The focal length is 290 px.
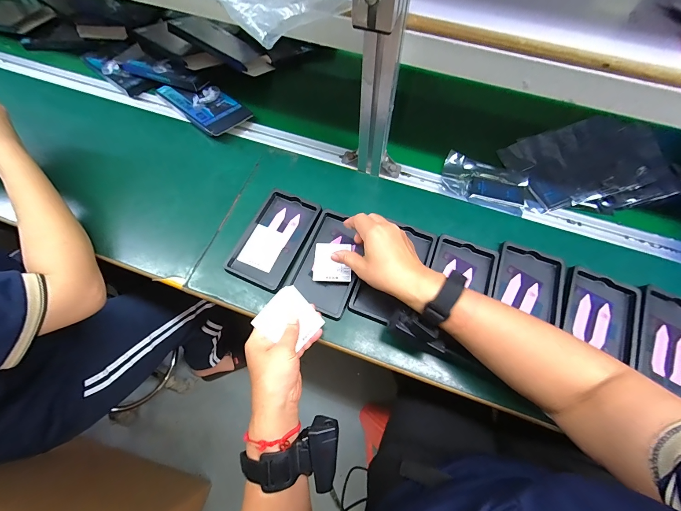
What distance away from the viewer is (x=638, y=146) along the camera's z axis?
0.505 m

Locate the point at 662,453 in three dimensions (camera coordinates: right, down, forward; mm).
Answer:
(227, 139, 208)

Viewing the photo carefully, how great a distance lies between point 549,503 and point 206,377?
1.074m

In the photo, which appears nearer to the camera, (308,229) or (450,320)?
(450,320)

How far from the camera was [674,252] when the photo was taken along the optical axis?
46.8 cm

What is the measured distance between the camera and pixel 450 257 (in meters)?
0.460

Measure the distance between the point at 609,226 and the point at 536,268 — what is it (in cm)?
16.3

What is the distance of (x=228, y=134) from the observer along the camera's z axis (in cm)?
55.1

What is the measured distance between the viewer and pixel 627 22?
0.356m

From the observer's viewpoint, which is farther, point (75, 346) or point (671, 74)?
point (75, 346)

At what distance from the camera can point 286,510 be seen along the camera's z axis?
306mm

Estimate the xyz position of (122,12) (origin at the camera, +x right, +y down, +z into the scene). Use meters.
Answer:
(-0.457, -0.509, 0.616)

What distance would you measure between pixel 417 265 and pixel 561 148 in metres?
0.411

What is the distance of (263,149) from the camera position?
1.795ft

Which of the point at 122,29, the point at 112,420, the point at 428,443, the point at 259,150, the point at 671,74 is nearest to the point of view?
the point at 671,74

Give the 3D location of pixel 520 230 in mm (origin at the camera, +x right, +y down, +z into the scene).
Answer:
(295, -41, 482)

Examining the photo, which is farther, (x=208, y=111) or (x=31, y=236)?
(x=208, y=111)

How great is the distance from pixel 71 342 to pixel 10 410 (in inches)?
4.82

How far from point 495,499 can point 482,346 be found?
0.131m

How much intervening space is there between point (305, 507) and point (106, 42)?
94.3 cm

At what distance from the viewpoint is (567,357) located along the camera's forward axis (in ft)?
0.947

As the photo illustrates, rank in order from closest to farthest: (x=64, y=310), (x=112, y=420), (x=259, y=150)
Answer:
(x=64, y=310) → (x=259, y=150) → (x=112, y=420)

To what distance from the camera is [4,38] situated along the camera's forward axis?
664mm
